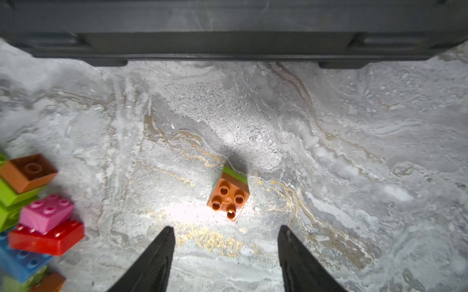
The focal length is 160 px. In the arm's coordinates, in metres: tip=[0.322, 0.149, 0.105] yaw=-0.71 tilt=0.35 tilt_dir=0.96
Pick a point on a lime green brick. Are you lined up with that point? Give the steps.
Lime green brick: pixel (226, 169)
Spot straight below the gripper: (230, 192)
Error right in the image ≈ -0.005 m
Error up in the image ≈ 0.013 m
Image right, in the arm's axes = (cos(yaw), sin(yaw)) = (cos(-0.71), sin(-0.71)) = (0.758, -0.652)
Image up, in the arm's axes = (-sin(yaw), cos(yaw)) = (0.652, 0.758)
Move = error right × image right + error up × image up = -0.005 × (0.758, -0.652) + 0.013 × (0.652, 0.758) = (0.005, 0.013) m
New position = tip + move = (0.322, 0.149) + (0.005, 0.013) = (0.327, 0.162) m
Distance to move = √(0.005² + 0.013²) = 0.014 m
Lined up (within 0.02 m)? 0.014 < 0.02, so yes
